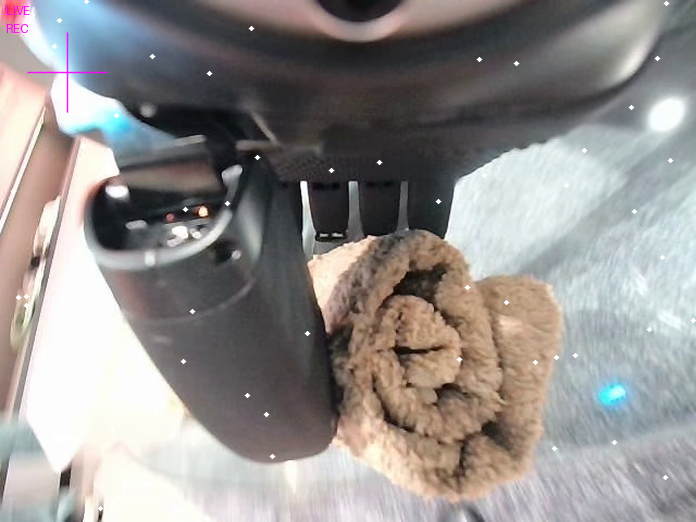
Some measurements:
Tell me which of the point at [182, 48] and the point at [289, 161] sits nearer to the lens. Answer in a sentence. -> It looks like the point at [182, 48] is nearer.
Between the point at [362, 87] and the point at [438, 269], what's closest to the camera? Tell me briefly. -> the point at [362, 87]
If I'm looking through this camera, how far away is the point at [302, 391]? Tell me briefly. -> Approximately 6.9 centimeters.
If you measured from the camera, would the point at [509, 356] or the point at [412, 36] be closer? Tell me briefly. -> Looks like the point at [412, 36].
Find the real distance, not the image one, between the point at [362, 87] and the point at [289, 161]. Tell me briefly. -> Straight line: 2.2 centimeters.
